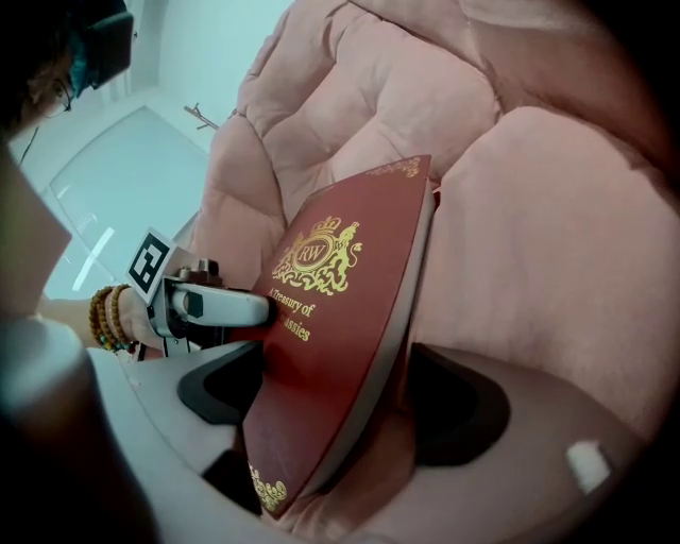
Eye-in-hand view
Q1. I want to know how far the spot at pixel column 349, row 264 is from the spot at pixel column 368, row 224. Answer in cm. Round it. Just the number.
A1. 3

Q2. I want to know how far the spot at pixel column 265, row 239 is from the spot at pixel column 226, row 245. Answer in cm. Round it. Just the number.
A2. 7

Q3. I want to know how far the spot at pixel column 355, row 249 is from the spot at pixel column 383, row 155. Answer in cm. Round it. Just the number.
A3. 14

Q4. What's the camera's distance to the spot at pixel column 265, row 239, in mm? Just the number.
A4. 272

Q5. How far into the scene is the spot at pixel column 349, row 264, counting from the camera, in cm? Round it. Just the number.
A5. 11

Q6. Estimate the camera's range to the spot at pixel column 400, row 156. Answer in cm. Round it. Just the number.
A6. 15

